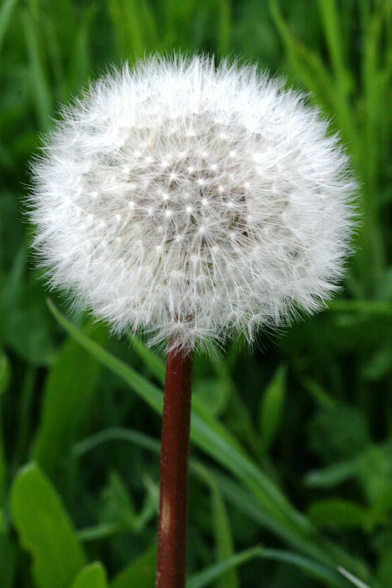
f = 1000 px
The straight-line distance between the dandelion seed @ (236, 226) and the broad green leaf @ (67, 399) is 2.6 inches.
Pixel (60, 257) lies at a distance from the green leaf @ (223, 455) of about 1.9 inches.
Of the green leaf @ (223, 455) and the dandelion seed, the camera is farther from the green leaf.
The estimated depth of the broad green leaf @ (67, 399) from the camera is 7.1 inches.
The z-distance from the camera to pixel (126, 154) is 5.3 inches.
